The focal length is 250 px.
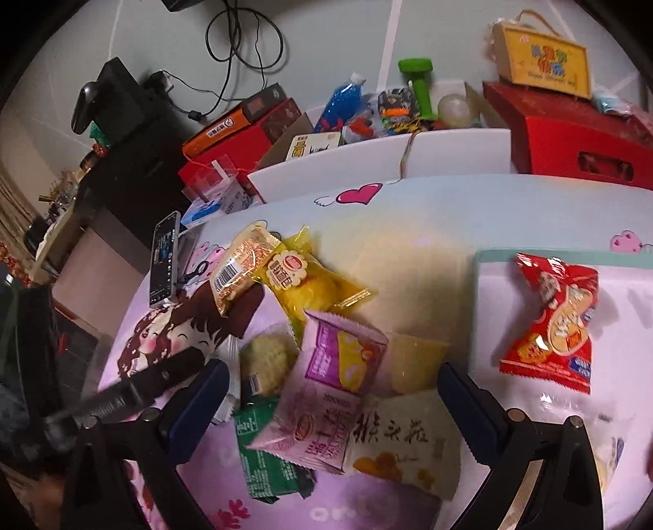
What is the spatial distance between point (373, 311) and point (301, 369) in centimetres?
8.0

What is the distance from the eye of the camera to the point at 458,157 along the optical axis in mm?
261

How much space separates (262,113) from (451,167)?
16.55 inches

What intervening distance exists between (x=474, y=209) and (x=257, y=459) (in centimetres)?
28.7

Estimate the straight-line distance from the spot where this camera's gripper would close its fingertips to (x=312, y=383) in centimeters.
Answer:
2.2

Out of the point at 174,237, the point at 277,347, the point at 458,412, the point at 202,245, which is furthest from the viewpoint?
the point at 202,245

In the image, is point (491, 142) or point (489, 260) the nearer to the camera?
point (489, 260)

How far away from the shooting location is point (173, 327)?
0.942 ft

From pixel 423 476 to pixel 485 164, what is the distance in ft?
1.107

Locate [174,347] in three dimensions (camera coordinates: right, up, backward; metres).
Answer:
(-0.196, -0.075, -0.266)

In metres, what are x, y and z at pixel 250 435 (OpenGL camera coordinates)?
(-0.058, -0.106, -0.152)

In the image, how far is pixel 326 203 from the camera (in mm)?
300

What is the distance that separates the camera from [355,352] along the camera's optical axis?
152 millimetres

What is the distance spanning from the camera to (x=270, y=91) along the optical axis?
45.3 centimetres

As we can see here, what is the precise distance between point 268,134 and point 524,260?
50.1 cm

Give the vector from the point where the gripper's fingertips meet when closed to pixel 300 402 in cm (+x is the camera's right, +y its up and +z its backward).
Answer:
(-1.8, -2.9, -0.3)

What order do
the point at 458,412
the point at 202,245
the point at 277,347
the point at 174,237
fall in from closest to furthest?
the point at 458,412, the point at 277,347, the point at 174,237, the point at 202,245

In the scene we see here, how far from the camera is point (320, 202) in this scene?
0.309 meters

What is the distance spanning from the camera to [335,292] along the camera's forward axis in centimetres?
18.8

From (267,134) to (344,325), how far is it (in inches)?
17.93

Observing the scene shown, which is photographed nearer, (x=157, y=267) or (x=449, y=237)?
(x=449, y=237)

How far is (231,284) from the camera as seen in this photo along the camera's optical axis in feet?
0.821

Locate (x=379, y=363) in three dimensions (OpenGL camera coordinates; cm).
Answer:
(3.4, -5.2, -16.6)

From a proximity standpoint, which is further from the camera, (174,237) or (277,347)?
(174,237)

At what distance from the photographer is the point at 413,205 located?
9.66 inches

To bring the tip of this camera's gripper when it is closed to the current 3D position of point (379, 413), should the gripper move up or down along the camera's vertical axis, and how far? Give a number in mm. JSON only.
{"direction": "down", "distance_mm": 39}

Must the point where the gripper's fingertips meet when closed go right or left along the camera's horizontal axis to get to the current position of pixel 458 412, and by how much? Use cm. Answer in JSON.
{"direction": "right", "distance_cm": 4.9}
